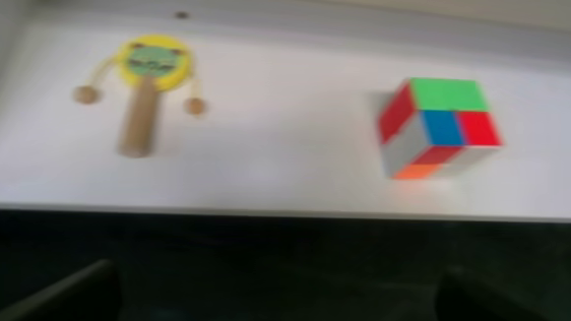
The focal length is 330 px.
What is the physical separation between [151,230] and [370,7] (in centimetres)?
27.0

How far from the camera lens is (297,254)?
28.0 centimetres

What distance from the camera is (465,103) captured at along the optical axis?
207 mm

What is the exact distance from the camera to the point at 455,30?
0.310 metres

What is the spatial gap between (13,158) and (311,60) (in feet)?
0.687

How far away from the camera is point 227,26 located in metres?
0.263

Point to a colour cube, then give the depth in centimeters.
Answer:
(439,127), 19.5 centimeters

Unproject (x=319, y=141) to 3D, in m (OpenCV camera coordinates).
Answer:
(0.024, -0.013, 0.234)

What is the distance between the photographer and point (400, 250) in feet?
0.967

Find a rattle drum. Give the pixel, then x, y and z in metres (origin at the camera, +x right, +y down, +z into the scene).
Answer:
(148, 83), at (-0.093, -0.052, 0.224)

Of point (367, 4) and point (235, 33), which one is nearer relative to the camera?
point (235, 33)

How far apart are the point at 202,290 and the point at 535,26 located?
0.396 meters

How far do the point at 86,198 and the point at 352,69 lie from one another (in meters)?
0.208

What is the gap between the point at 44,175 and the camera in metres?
0.190

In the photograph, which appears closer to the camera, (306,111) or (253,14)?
(306,111)

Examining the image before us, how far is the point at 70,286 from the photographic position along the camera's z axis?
0.076m

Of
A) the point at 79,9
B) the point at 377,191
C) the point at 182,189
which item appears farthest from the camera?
the point at 79,9

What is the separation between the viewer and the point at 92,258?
25.3 centimetres

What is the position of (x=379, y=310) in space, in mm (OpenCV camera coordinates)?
(77, 123, 271)
